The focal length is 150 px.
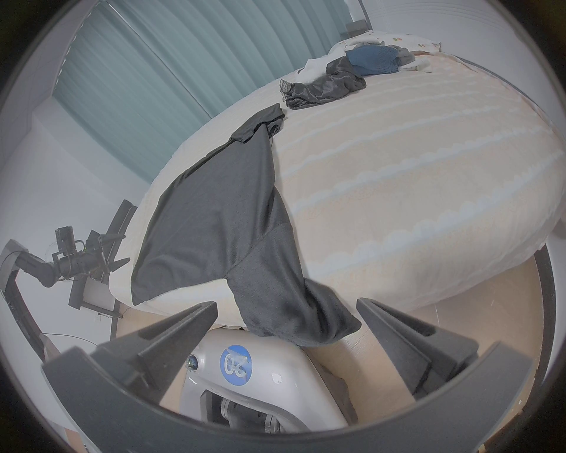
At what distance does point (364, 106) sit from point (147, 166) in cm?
274.8

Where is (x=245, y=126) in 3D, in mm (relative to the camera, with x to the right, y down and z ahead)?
(-103, -278, 370)

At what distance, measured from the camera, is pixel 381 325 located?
0.204 ft

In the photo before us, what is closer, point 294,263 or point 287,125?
point 294,263

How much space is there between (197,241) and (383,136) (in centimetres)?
32.6

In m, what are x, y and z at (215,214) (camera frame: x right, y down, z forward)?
(-0.111, -0.021, 0.241)

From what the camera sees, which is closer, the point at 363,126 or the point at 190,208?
the point at 363,126

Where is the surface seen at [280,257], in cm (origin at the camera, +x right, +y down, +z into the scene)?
(-0.2, 3.0, 15.1)

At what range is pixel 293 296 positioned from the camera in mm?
132

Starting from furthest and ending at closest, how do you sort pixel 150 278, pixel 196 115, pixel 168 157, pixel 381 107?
1. pixel 168 157
2. pixel 196 115
3. pixel 150 278
4. pixel 381 107

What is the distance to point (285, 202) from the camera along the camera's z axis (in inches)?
7.53

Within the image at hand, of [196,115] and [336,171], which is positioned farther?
[196,115]

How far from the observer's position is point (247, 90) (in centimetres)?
117.1

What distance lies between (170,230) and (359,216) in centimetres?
38.4

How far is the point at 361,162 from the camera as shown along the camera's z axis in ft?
0.544

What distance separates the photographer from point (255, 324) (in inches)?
5.91

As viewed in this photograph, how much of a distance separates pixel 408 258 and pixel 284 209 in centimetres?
13.6

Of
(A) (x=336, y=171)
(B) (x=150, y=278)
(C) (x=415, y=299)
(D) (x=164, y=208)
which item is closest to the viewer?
(C) (x=415, y=299)

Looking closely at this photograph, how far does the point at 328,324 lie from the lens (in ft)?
0.392

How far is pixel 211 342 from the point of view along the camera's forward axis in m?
0.313

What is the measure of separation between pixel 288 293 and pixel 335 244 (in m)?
0.063

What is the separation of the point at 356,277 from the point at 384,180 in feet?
0.344

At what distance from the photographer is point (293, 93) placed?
31.8 cm
